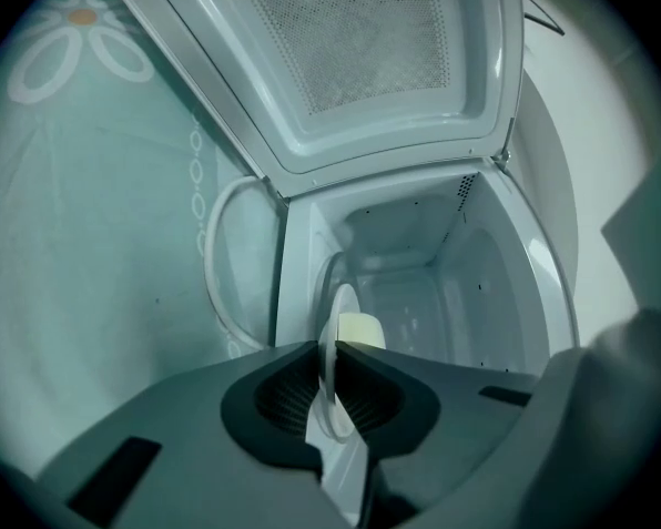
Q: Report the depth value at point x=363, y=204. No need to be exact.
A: 170 mm
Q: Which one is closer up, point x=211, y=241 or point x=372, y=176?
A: Point x=211, y=241
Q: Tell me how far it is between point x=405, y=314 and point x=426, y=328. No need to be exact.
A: 52 mm
